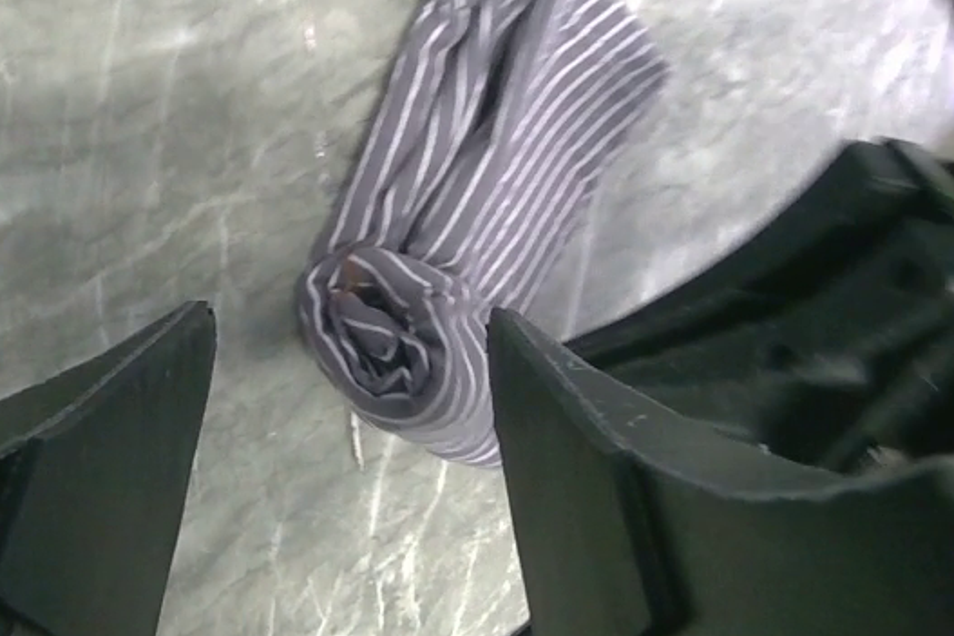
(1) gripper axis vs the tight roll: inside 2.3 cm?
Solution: no
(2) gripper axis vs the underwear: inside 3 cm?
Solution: no
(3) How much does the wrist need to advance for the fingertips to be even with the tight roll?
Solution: ~2.0 cm
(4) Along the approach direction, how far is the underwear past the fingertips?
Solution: ~8.4 cm
